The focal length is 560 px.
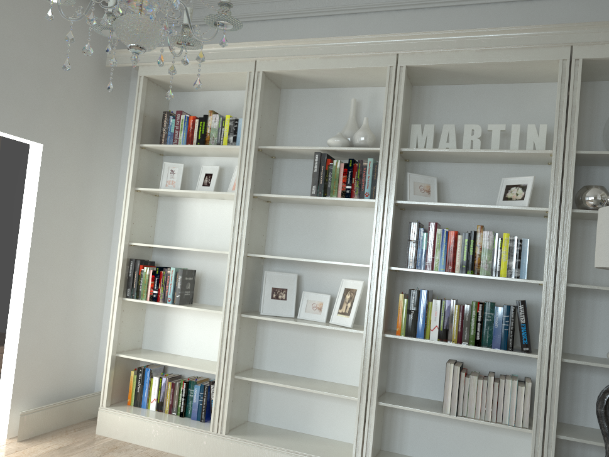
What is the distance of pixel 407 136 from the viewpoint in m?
3.76

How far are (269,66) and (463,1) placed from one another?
1354 mm

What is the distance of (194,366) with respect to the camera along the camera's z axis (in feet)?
12.6

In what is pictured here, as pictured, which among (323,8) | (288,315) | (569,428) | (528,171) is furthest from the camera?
(323,8)

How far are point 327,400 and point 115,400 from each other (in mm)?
1590

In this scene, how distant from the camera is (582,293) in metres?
3.32

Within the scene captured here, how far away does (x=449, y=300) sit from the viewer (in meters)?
3.29

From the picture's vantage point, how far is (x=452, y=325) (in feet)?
10.8

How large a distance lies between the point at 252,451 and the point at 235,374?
491 millimetres

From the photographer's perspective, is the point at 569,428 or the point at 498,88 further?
the point at 498,88

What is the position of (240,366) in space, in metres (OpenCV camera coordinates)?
(-0.44, 0.95, 3.82)

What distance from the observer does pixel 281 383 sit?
3.59m

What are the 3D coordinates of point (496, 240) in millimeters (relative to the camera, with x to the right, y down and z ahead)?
(1115, 69, 3243)

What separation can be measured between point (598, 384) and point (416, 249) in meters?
1.30

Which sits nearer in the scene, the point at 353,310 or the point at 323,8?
the point at 353,310

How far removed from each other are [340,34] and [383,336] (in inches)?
84.8

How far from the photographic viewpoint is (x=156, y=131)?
4.35 metres

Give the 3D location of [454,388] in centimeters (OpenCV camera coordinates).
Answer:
(86, 92, 320)

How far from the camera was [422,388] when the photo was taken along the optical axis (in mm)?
3589

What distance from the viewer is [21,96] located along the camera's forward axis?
3629 millimetres

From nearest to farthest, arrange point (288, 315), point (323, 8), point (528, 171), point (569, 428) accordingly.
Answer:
point (569, 428), point (528, 171), point (288, 315), point (323, 8)

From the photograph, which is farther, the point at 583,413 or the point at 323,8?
the point at 323,8

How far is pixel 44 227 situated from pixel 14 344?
82 cm
